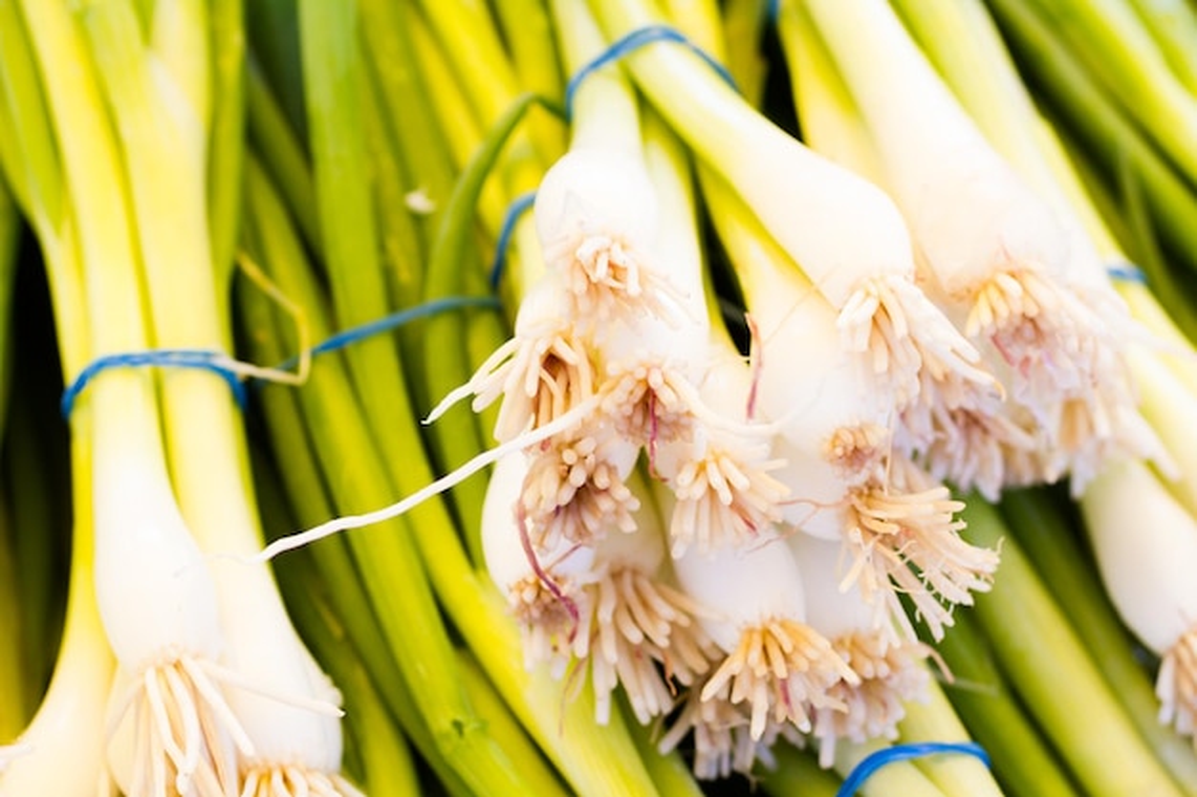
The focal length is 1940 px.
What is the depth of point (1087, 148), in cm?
48.6
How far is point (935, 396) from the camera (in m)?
0.37
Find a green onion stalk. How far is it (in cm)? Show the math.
Pixel: (433, 543)
Edges: (255, 193), (582, 790)
Size in pixels = √((582 - 255)² + (790 - 193)²) = 681 px
True size ≈ 14.2 cm
Depth = focal length · true size / size in pixels = 1940 · 14.2 / 681 = 40.5 cm
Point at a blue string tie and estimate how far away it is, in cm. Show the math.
Pixel: (392, 323)
Edges: (276, 367), (498, 299)
Size in pixels = √((498 - 276)² + (367 - 299)²) = 232 px
True size ≈ 5.1 cm
Depth = focal length · true size / size in pixels = 1940 · 5.1 / 232 = 42.6 cm
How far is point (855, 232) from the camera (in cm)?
36.0
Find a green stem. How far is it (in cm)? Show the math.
Pixel: (387, 539)
Edges: (255, 178), (478, 786)
Size in pixels = √((478 - 255)² + (786 - 178)²) = 648 px
True size ≈ 13.5 cm
Depth = focal length · true size / size in pixels = 1940 · 13.5 / 648 = 40.4 cm
